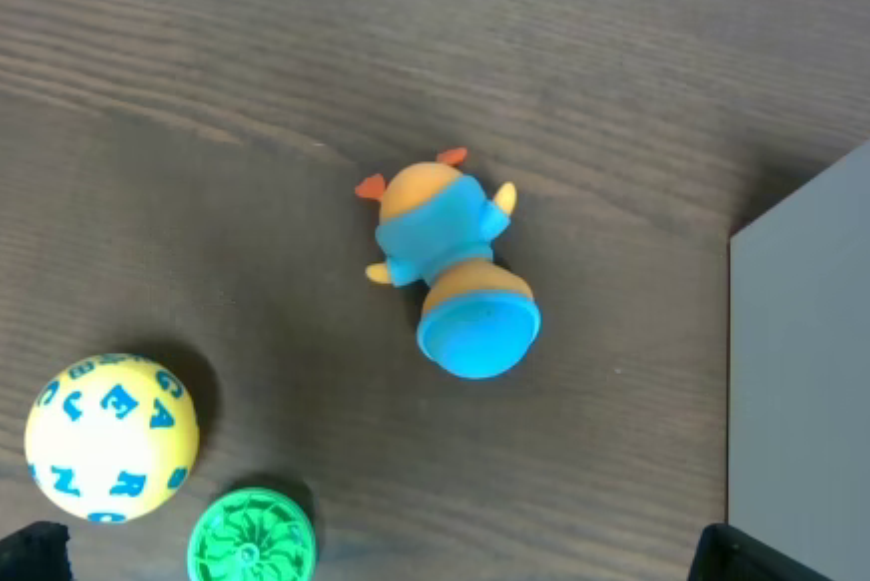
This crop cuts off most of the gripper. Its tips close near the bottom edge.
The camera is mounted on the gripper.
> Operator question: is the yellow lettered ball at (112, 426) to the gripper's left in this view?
yes
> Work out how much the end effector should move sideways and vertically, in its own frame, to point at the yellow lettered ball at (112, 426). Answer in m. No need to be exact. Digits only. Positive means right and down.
-0.09, 0.06
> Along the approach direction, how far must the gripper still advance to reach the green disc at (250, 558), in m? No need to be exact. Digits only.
0.12
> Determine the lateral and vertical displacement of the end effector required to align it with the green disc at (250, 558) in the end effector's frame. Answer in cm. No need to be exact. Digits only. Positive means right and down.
-5, 12
